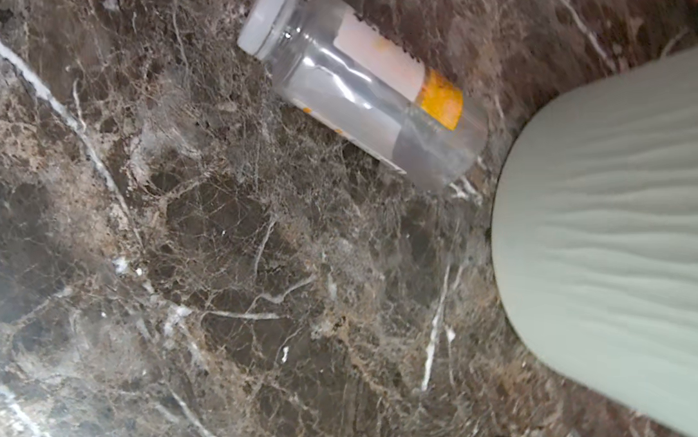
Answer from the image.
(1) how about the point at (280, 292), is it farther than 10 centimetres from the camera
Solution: Yes
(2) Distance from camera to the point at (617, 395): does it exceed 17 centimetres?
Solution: Yes
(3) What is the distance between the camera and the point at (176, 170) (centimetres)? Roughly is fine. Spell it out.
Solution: Twenty-four centimetres
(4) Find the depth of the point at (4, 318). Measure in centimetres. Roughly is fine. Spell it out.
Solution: Twenty centimetres
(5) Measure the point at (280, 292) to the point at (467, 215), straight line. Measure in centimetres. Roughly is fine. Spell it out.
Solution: Fifteen centimetres
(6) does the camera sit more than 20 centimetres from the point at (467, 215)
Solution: Yes
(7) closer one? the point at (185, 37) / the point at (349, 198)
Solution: The point at (185, 37)
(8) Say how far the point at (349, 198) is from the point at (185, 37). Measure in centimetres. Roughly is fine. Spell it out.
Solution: Fourteen centimetres
